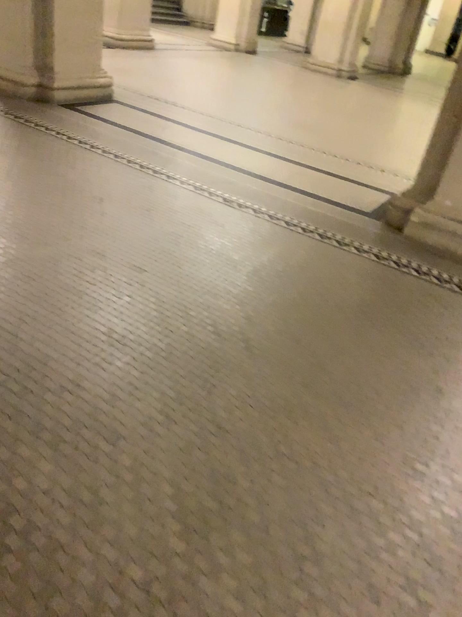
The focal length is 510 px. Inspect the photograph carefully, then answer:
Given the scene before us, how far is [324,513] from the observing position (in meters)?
1.45

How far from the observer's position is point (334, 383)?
1966mm

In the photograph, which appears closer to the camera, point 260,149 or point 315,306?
point 315,306

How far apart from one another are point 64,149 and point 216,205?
1.32 m

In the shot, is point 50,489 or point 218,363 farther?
point 218,363

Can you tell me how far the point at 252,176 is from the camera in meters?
3.99

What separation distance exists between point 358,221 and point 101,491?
107 inches

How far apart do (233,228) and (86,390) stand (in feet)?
5.32

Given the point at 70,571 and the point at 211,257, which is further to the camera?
the point at 211,257

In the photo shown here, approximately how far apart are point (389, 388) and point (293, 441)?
0.54 metres

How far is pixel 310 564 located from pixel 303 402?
62cm

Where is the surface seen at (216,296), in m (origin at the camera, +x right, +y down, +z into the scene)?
(-0.06, -0.02, 2.36)

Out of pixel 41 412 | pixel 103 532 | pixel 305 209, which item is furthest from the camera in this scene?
pixel 305 209

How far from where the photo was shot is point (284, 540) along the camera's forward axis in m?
1.35

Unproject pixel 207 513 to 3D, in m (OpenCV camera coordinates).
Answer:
(-0.06, 0.57, 1.38)

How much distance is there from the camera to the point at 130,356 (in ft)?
6.22

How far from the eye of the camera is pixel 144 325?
6.81 ft

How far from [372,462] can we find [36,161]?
9.76ft

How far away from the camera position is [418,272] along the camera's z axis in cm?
301

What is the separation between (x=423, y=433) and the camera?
1.81 meters

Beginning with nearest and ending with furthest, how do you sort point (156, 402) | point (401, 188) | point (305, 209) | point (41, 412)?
1. point (41, 412)
2. point (156, 402)
3. point (305, 209)
4. point (401, 188)

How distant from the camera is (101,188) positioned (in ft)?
10.7

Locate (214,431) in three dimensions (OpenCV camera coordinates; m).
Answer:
(-0.05, 0.42, 1.65)
